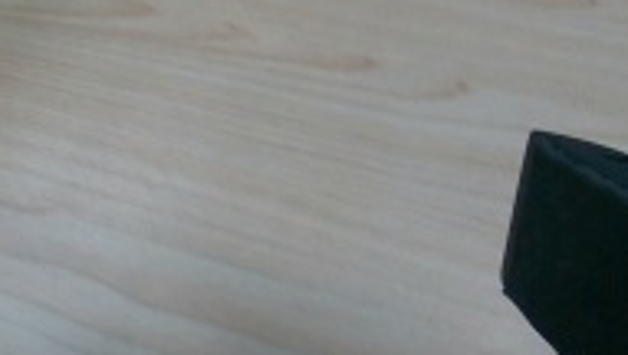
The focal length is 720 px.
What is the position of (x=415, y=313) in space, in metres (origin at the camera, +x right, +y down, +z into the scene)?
(0.028, 0.039, 0.216)

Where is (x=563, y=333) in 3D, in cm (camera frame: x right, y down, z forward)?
(3.0, 1.9, 9.6)

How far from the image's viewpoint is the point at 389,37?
278 millimetres

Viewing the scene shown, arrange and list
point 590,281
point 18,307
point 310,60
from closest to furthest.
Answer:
point 590,281 → point 18,307 → point 310,60

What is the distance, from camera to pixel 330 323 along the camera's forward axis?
0.209m

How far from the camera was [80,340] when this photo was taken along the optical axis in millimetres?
191

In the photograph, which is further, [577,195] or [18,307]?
[18,307]

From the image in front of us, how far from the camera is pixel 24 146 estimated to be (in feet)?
0.723

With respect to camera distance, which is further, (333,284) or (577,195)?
(333,284)

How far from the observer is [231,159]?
234 mm

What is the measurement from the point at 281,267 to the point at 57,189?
0.240 feet

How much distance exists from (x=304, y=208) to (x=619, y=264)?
146 millimetres

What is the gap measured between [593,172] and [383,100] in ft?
0.564

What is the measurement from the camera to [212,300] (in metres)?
0.205

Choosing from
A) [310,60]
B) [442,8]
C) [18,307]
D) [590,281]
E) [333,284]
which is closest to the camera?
[590,281]

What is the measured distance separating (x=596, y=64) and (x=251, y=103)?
132mm

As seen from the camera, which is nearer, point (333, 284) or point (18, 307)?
point (18, 307)

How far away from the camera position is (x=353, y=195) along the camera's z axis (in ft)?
0.771

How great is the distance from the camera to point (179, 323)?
0.655 feet

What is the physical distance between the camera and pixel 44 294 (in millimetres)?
196

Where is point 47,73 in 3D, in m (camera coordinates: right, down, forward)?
(-0.093, -0.036, 0.238)

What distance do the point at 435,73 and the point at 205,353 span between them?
13.6cm

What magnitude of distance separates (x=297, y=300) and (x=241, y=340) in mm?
21
